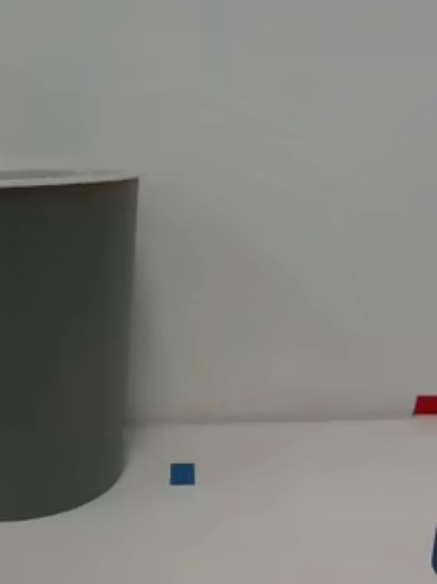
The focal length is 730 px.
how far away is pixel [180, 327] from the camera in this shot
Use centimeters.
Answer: 65.3 cm
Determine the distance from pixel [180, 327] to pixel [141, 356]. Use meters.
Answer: 0.045 m
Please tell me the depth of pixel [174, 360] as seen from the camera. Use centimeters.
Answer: 66.0 cm
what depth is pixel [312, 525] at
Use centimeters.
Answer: 48.8 cm
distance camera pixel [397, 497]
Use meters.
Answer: 0.529 m
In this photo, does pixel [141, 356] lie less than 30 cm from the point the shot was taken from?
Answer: no
